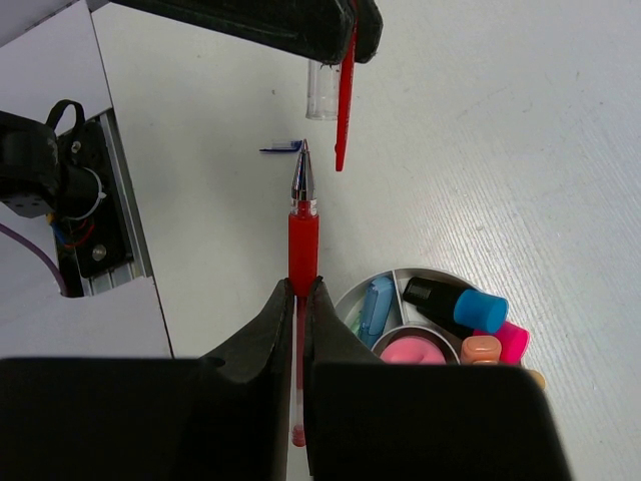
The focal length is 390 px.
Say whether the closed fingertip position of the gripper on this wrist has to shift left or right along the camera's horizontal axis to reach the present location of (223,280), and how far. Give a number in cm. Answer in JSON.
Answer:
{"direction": "left", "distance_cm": 10.1}

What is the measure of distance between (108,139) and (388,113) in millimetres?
357

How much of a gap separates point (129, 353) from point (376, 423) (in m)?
0.485

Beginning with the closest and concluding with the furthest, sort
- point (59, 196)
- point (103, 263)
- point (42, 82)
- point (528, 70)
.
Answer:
point (528, 70)
point (59, 196)
point (103, 263)
point (42, 82)

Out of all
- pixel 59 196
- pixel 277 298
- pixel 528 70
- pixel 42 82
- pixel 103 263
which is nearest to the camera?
pixel 277 298

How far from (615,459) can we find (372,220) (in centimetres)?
29.1

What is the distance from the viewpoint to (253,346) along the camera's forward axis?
0.085m

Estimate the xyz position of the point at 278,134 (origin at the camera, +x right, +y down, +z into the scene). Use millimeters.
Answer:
(-48, -128, 449)

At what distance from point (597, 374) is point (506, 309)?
0.155 meters

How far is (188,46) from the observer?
0.502 metres

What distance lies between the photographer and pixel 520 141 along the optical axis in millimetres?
382

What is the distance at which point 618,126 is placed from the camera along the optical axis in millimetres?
363

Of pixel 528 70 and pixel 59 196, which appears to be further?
pixel 59 196

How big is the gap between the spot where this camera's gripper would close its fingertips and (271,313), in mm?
42

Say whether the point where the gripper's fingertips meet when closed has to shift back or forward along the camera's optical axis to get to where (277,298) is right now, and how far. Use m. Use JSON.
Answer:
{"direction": "back", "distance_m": 0.027}

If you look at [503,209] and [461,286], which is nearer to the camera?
[461,286]

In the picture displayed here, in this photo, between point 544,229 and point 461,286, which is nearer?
point 461,286

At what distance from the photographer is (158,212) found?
47.0cm

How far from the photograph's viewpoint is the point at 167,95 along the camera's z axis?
497 mm

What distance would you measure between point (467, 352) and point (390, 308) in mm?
88

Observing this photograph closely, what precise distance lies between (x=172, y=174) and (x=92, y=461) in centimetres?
48.5

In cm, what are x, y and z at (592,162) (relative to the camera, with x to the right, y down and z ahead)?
(25.4, -7.8, 36.3)

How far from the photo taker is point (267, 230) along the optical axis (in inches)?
17.01

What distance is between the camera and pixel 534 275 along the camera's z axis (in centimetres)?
36.0

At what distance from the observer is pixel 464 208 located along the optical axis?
0.385 metres

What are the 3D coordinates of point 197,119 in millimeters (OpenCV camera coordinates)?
(-151, -155, 479)

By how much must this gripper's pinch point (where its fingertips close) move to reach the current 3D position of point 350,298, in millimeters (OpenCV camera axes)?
(30, 25, 168)
